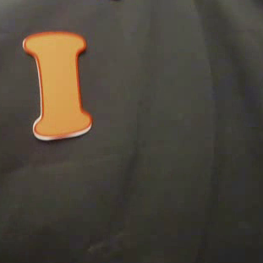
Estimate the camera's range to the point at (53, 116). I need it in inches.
27.3 inches.
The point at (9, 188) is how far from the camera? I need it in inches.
25.2 inches.
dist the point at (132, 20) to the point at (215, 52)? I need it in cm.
35.1 centimetres.
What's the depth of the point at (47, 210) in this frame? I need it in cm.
70.0 centimetres.
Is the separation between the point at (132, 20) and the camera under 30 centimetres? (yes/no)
No.
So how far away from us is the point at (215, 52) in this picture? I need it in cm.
95.8 centimetres.
